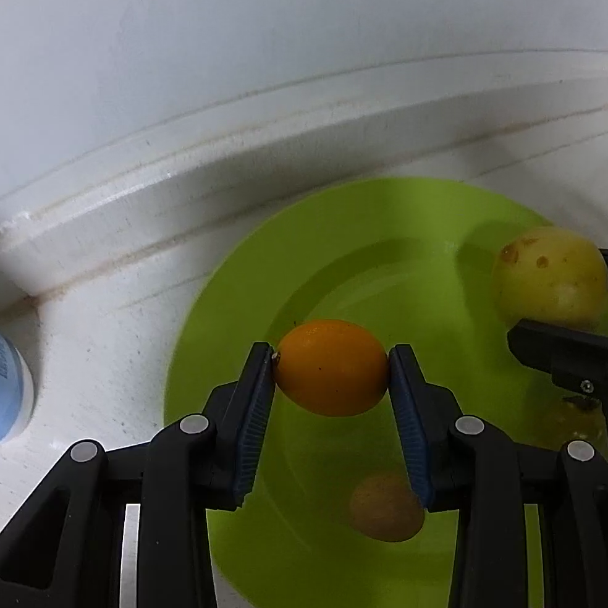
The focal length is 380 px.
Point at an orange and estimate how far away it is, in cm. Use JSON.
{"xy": [330, 369], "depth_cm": 10.6}
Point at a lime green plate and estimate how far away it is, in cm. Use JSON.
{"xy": [395, 257], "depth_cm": 18.1}
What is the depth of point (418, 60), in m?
0.188
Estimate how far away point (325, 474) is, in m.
0.130
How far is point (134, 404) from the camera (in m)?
0.146
